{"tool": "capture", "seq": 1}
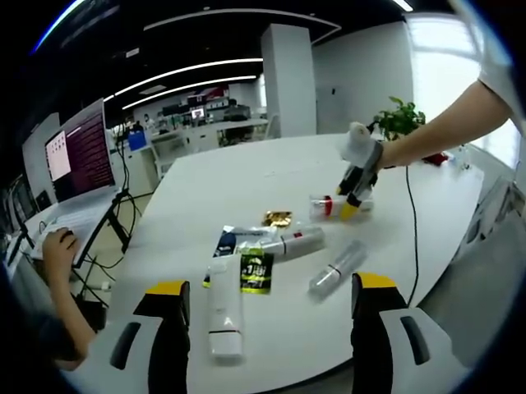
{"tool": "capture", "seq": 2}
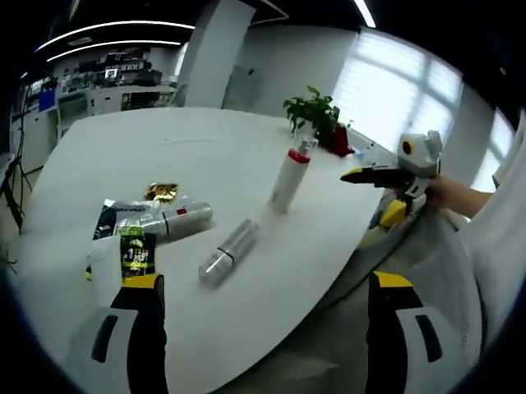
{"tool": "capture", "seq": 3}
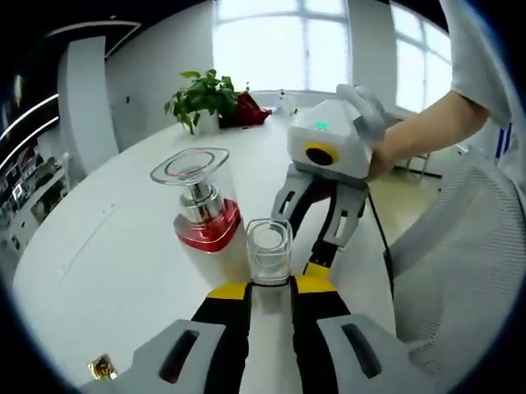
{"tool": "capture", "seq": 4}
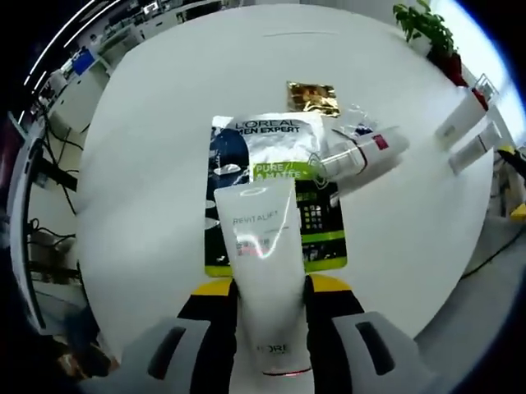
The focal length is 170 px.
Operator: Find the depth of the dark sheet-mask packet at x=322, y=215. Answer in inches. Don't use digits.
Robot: six inches
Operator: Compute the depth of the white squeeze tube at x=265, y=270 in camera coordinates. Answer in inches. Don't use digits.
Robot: four inches
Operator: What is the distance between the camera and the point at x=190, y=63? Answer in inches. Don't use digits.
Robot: nine inches
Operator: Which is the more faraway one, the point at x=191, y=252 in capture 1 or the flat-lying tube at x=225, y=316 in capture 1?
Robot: the point at x=191, y=252 in capture 1
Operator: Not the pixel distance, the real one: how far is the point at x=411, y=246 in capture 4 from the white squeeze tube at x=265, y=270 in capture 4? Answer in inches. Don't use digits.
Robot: six inches
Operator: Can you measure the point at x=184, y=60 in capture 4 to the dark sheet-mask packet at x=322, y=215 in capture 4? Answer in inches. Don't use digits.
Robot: fifteen inches
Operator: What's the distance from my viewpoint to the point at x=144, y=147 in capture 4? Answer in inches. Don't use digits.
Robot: seven inches
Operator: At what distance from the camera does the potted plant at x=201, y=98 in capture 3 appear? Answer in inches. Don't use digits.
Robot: twenty-five inches
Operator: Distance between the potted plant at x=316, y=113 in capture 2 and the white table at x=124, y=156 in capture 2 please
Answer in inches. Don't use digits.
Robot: thirty-eight inches
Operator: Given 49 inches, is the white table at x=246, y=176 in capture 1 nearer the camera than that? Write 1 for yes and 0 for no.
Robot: 1
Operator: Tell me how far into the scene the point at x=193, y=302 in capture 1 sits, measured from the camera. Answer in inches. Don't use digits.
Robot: nine inches
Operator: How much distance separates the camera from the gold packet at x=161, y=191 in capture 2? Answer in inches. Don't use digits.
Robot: twelve inches
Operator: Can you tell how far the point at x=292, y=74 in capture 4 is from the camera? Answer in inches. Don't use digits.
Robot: eight inches
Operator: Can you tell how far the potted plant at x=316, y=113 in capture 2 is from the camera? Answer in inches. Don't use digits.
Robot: thirty-six inches
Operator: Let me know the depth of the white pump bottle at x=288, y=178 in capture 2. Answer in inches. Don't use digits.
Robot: thirteen inches
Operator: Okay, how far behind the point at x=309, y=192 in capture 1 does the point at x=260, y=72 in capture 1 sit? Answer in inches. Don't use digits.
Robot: one hundred seventy-three inches
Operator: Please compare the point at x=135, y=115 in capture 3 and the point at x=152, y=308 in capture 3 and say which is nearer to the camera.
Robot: the point at x=152, y=308 in capture 3
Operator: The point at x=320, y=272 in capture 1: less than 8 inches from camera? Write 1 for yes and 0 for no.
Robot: 0
